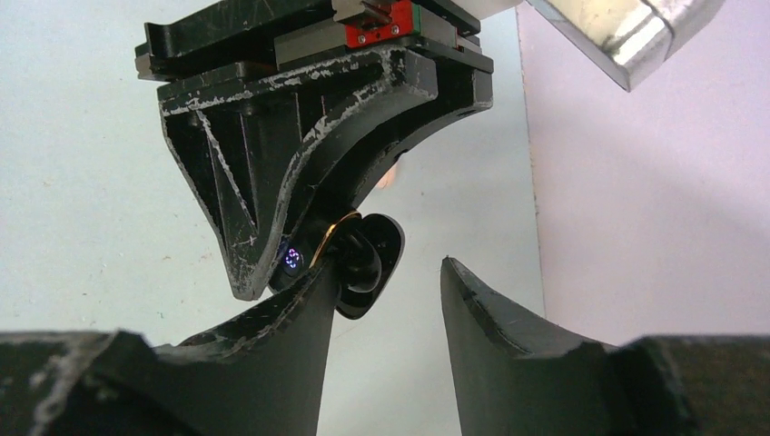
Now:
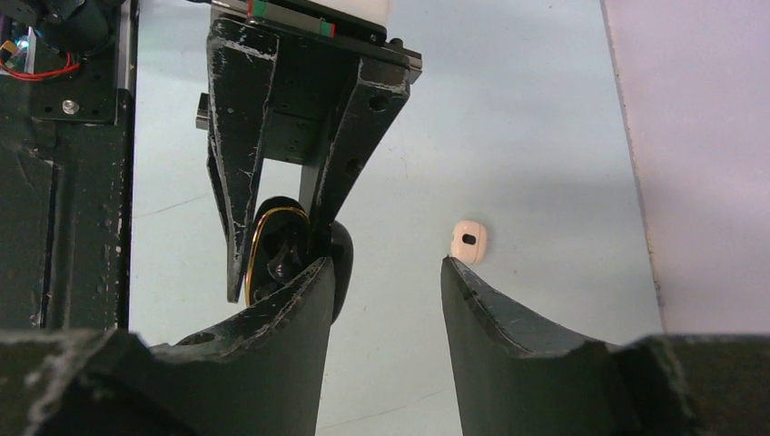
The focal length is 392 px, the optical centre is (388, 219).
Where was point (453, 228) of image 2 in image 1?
hidden
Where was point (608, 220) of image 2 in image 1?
[503, 135]
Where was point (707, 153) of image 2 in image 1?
[591, 72]
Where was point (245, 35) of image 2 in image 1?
moved
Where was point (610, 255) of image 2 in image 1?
[503, 171]
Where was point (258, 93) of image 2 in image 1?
moved
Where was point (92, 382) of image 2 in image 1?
on the gripper
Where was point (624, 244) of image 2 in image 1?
[514, 160]
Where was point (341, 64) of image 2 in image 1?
moved
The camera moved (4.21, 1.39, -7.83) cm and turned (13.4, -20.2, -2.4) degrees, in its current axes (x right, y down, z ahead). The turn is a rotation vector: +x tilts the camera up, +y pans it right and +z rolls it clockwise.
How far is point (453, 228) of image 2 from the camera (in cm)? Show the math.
Same point in image 1: hidden, so can't triangulate
Depth ≈ 51.2 cm
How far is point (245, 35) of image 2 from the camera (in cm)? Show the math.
Same point in image 1: it moved, so can't triangulate
Depth ≈ 12.4 cm
